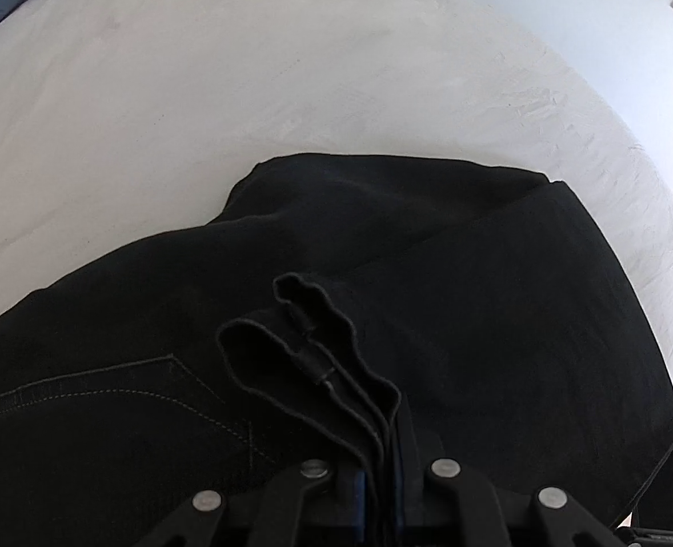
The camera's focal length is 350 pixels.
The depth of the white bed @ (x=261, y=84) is 22.2 centimetres.
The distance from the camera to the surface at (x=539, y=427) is 13.4 centimetres.
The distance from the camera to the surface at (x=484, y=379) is 13.9 centimetres.
